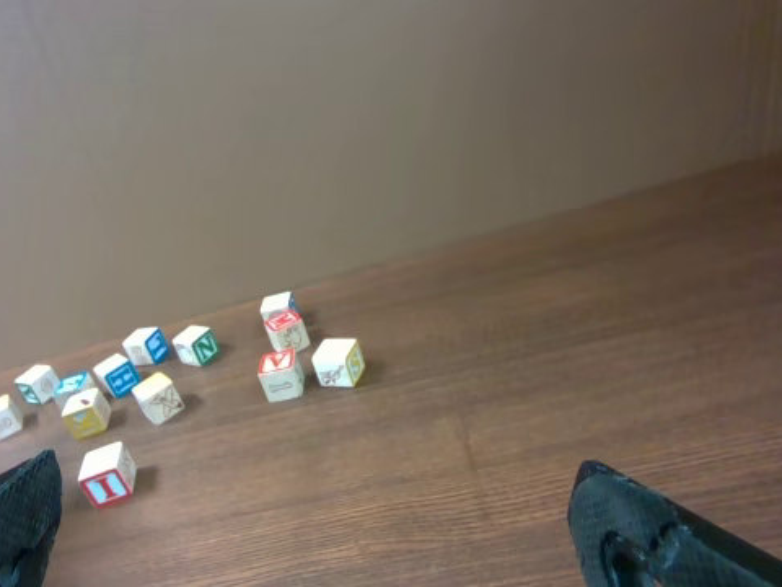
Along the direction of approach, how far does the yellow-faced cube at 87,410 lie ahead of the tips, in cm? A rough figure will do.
The yellow-faced cube at 87,410 is 31 cm ahead.
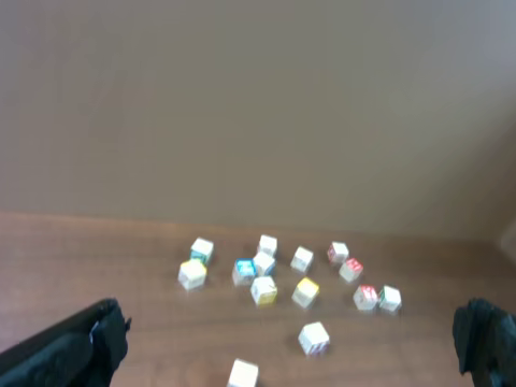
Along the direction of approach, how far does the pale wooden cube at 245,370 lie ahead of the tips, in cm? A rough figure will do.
The pale wooden cube at 245,370 is 22 cm ahead.
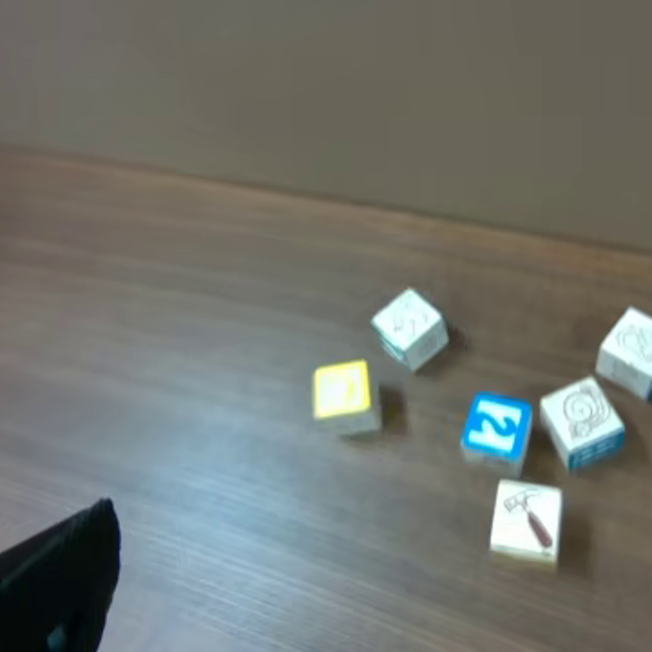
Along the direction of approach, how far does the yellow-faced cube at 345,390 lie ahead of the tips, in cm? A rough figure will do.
The yellow-faced cube at 345,390 is 20 cm ahead.
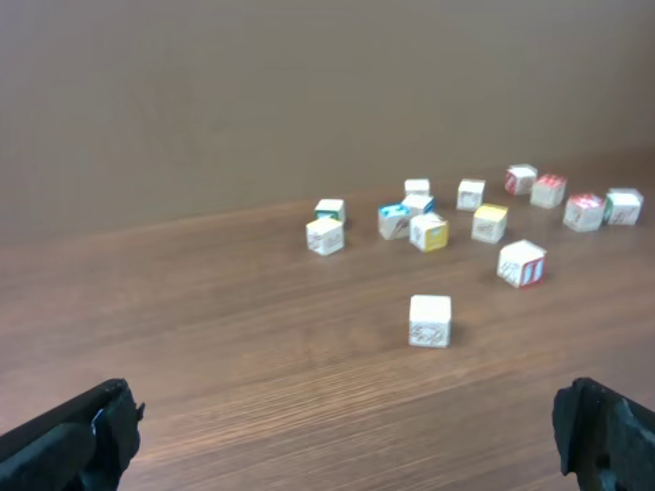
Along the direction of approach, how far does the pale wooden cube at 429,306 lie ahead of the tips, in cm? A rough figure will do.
The pale wooden cube at 429,306 is 23 cm ahead.
